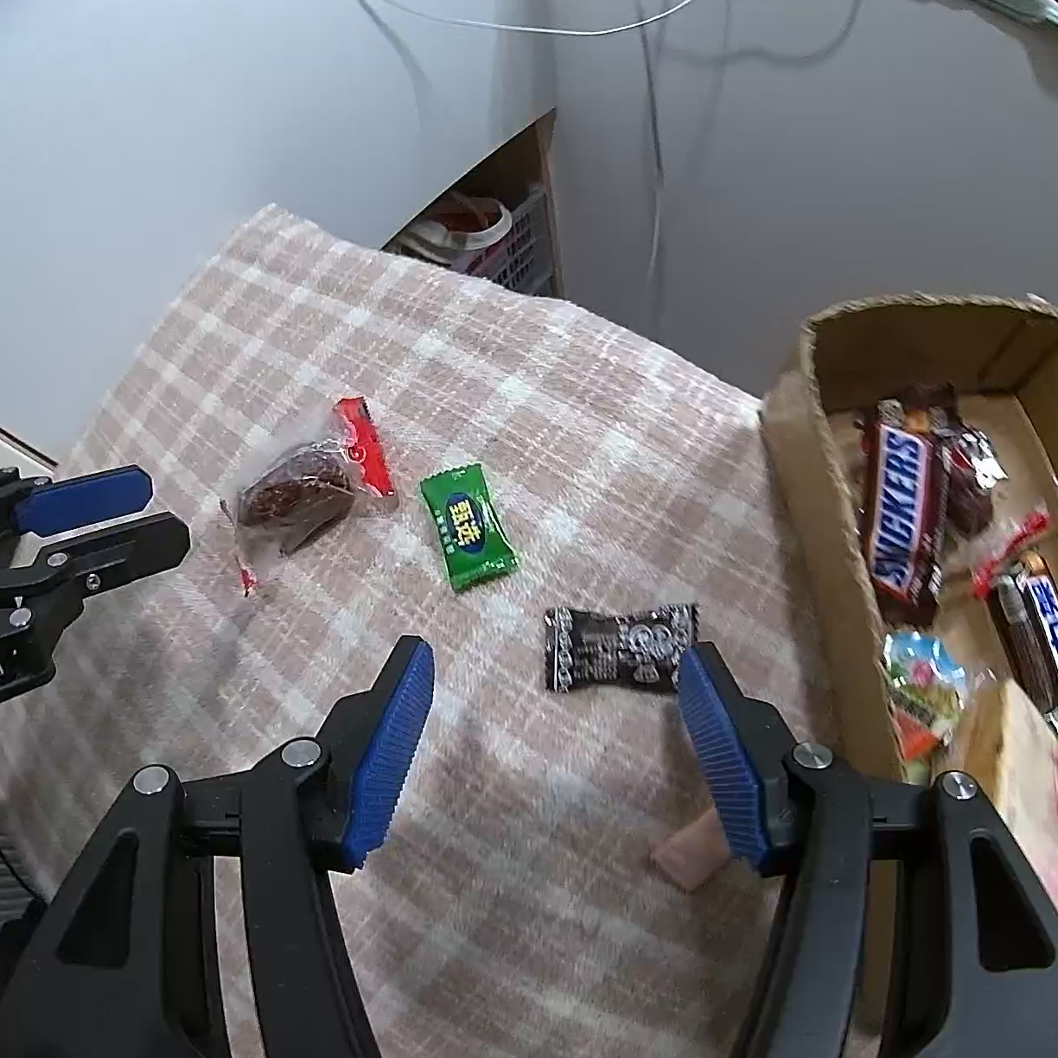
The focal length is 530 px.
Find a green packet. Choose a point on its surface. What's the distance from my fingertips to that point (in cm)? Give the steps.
Where the fingertips would meet: pixel (555, 661), depth ≈ 12.9 cm
Green packet: pixel (478, 551), depth ≈ 18.6 cm
Forward = object depth - fingertip depth = 18.6 - 12.9 = 5.7 cm
Right of the fingertips ≈ -2.7 cm
Down from the fingertips ≈ -2.4 cm
Distance = sqrt(forward^2 + right^2 + down^2) = sqrt(5.7^2 + (-2.7)^2 + (-2.4)^2) = 6.7 cm
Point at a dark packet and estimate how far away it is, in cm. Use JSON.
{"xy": [636, 649], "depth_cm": 16.3}
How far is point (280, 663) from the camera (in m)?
0.182
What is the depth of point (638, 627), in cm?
16.6
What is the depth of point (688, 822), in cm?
15.1
